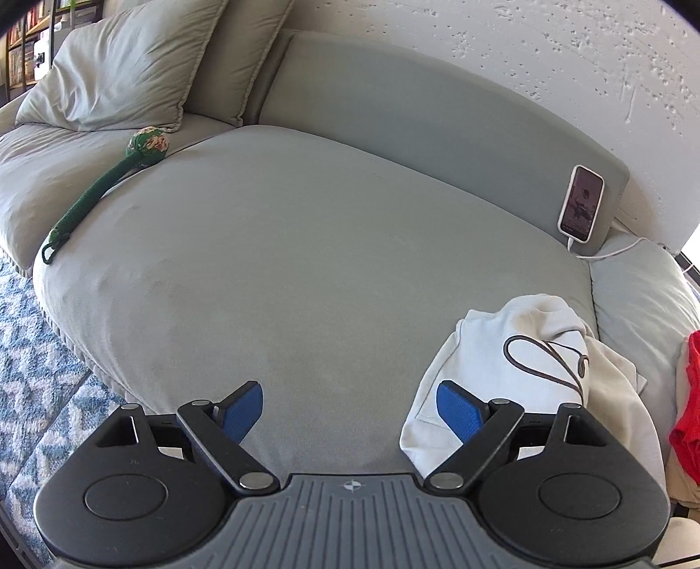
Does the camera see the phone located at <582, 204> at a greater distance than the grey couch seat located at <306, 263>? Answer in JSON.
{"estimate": true}
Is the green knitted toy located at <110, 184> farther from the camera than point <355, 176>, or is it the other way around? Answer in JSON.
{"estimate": "point <355, 176>"}
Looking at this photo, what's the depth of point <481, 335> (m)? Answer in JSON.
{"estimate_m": 0.251}
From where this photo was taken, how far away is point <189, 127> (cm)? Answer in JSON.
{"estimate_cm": 57.2}
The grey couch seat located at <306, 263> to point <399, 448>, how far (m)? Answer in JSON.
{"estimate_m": 0.208}
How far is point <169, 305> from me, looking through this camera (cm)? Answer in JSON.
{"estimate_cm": 24.7}
